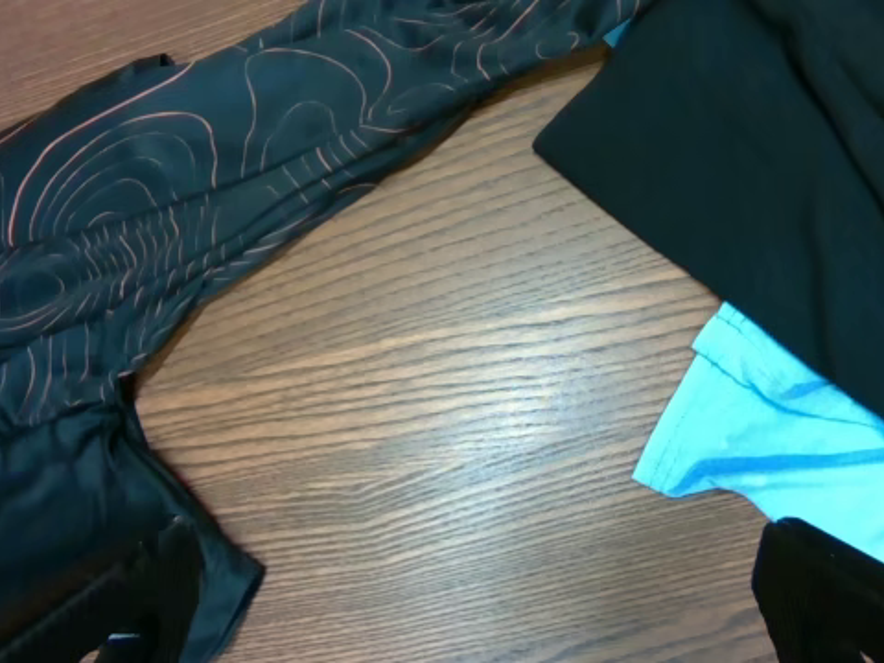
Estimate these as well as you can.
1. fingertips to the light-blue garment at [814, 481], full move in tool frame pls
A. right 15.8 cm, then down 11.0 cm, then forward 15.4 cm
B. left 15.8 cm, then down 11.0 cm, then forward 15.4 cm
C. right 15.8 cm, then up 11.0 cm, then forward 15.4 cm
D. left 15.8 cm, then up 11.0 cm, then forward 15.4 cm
A
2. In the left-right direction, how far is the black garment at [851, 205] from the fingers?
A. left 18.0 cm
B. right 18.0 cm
B
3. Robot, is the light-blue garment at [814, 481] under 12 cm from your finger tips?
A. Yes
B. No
B
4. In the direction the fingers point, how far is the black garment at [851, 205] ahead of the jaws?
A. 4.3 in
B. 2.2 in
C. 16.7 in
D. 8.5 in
D
